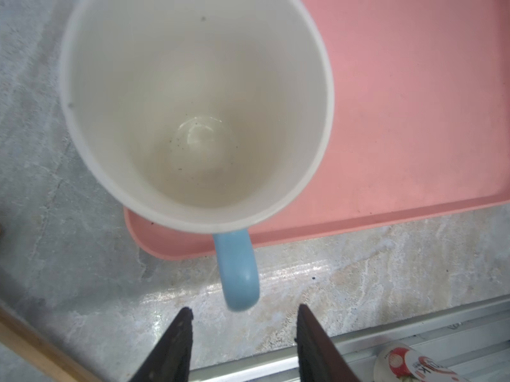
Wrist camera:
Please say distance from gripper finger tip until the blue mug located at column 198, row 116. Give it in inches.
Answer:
4.6 inches
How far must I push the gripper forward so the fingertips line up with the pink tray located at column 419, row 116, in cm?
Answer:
14.5 centimeters
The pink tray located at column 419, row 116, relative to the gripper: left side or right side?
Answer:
right
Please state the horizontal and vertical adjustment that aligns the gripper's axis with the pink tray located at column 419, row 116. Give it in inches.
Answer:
right 6.5 inches, up 2.3 inches
